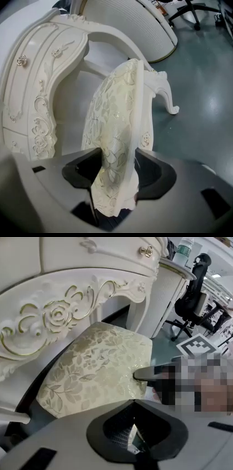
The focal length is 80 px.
Q1. Depth reading at the spot at pixel (179, 340)? [millimetres]
A1. 1016

Q2. What is the depth value of the spot at pixel (183, 333)? [millimetres]
A2. 1155

Q3. Guess how far the spot at pixel (143, 287) is from the lens. [millimetres]
A3. 219

